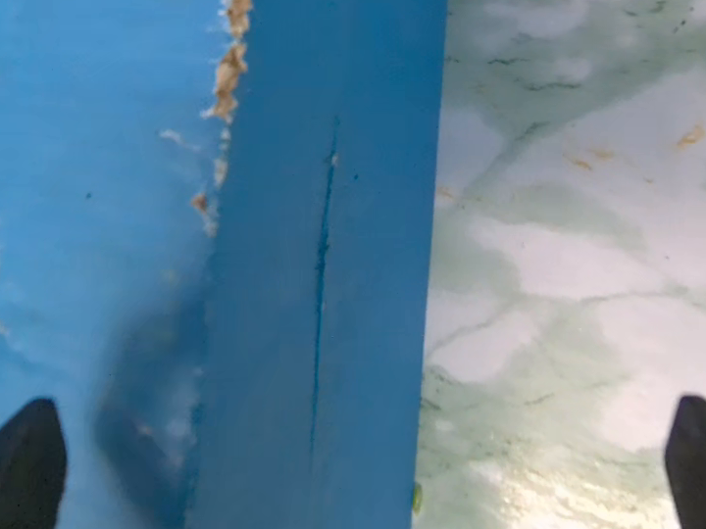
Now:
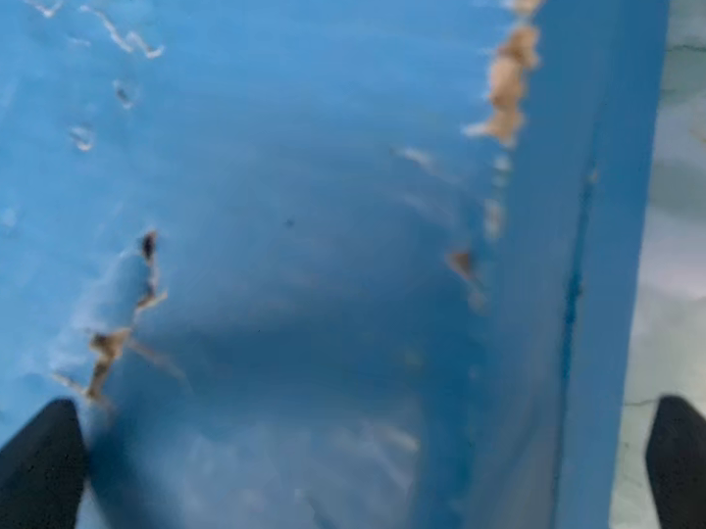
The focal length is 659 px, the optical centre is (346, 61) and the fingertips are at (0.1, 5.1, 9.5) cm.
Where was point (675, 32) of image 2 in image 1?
[545, 72]
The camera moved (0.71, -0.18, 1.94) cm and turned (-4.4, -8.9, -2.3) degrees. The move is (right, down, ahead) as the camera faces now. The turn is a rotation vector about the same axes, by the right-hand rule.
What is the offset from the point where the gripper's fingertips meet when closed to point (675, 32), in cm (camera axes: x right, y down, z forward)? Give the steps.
Match in image 1: (545, 72)
Lens distortion: small, but non-square pixels can throw off triangulation
Depth ≈ 16.4 cm
Right of the camera = (x - centre x) × depth / focal length = (675 - 346) × 16.4 / 659 = 8.2 cm
Down from the camera = (y - centre y) × depth / focal length = (32 - 61) × 16.4 / 659 = -0.7 cm
From the fingertips = (right, down, depth) - fingertips = (8.2, -0.7, 16.4) - (0.1, 5.1, 9.5) = (8.1, -5.8, 6.9) cm
If I closed now, would that point be between the fingertips? no
